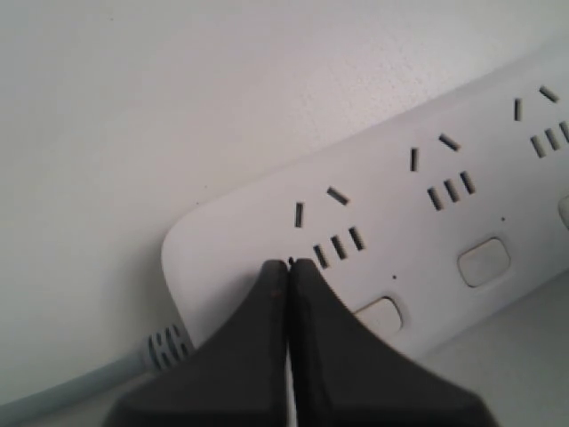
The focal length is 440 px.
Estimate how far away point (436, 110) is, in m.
0.148
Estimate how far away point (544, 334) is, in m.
0.173
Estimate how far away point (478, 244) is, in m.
0.143
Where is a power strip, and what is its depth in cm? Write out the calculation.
Position in the image: (428, 217)
Opposite edges: (354, 136), (447, 339)
Apparent span = sqrt((447 - 354)^2 + (339 - 136)^2) = 223 px
True span ≈ 7.1 cm
Depth = focal length * true span / apparent span = 440 * 7.1 / 223 = 14.0 cm
